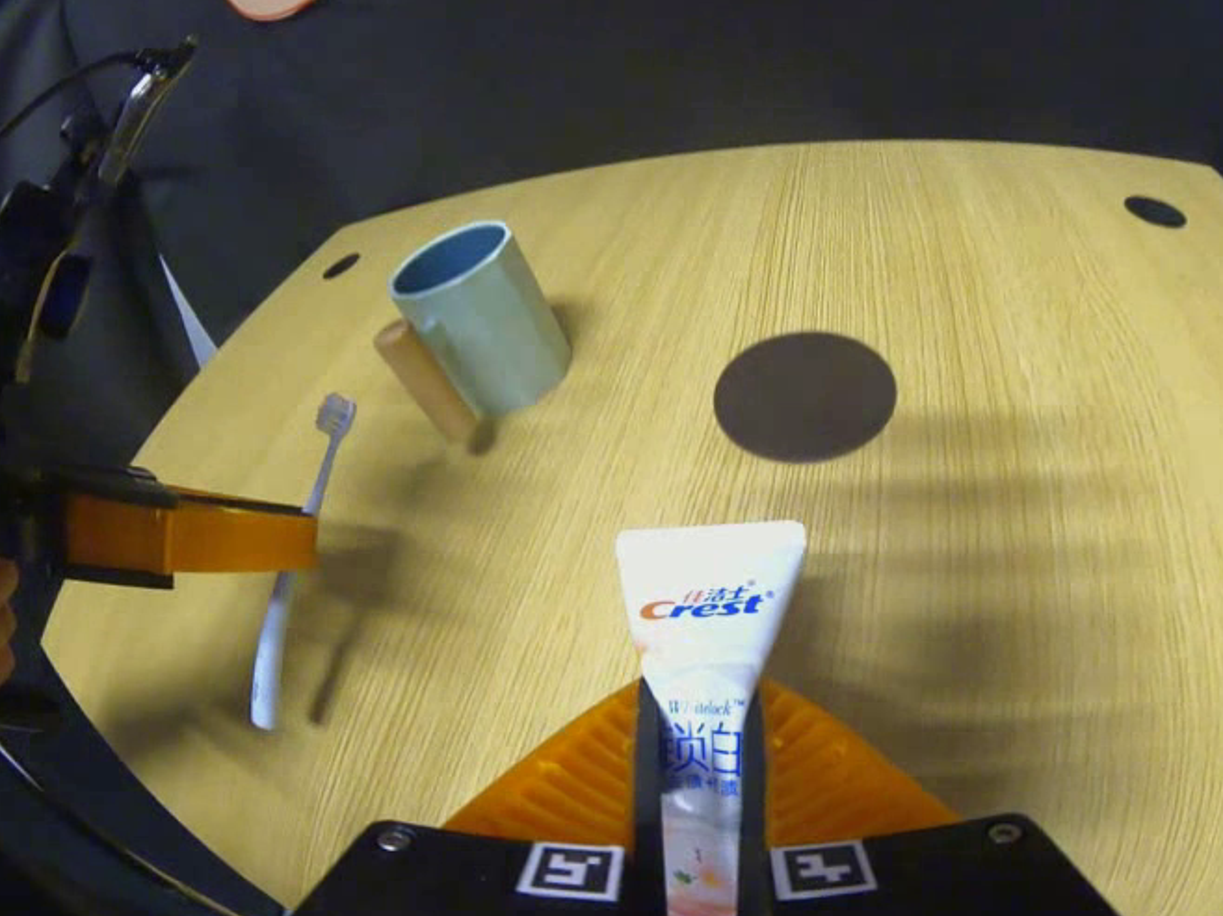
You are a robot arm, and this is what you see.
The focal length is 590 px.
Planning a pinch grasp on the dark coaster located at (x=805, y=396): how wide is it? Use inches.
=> Probably around 4.0 in.
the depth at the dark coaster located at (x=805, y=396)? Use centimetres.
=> That's 31.9 cm.
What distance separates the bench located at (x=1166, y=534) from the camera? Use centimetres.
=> It's 20.8 cm away.
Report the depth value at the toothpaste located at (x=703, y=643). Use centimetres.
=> The camera is 13.2 cm from the toothpaste located at (x=703, y=643).
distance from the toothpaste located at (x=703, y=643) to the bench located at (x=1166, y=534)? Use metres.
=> I get 0.233 m.
